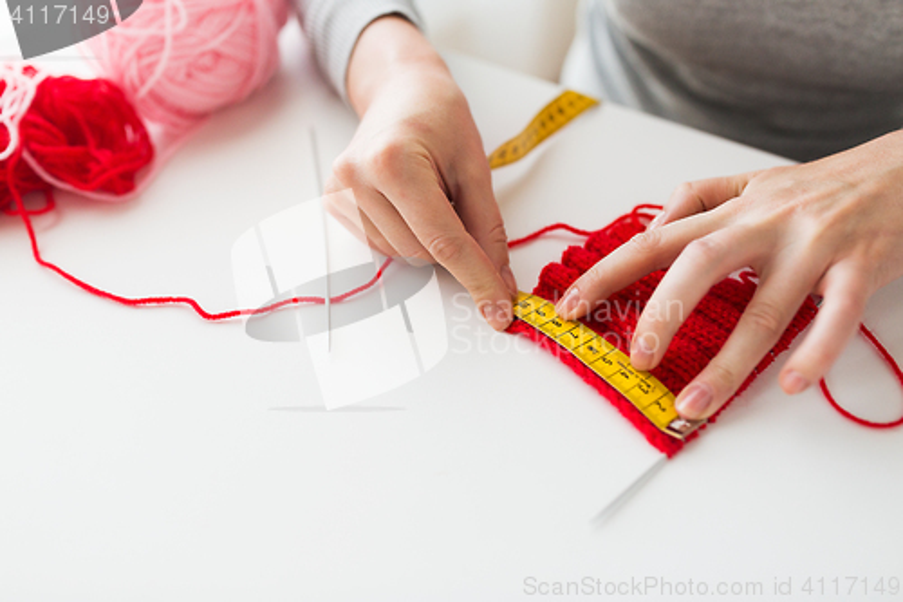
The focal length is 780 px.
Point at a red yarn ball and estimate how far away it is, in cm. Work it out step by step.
Position in the image: (85, 136)
Edges: (29, 109), (147, 165)
Size in the image = √((147 − 29)² + (165 − 109)²) = 131 px
Physical size ≈ 6.3 cm
Distance = focal length × physical size / size in the image = 780 × 6.3 / 131 = 37.5 cm
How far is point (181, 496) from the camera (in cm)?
27.3
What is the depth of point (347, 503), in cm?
26.8
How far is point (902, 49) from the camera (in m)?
0.367
